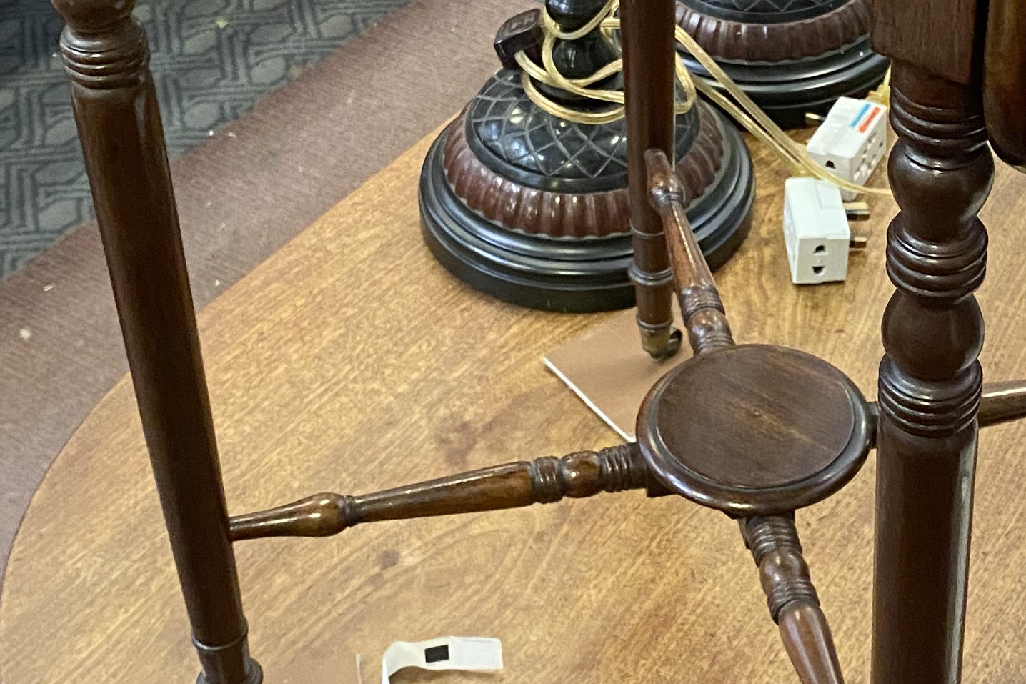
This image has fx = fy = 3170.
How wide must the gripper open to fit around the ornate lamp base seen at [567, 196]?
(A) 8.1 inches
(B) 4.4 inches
(A)
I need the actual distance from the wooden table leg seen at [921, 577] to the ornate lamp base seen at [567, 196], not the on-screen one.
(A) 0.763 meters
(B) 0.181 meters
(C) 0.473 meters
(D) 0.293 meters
(A)
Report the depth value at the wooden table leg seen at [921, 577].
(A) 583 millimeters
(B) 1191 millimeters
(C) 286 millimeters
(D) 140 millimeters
(B)
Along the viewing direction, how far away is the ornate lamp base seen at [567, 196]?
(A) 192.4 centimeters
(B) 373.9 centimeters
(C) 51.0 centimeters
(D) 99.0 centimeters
(A)
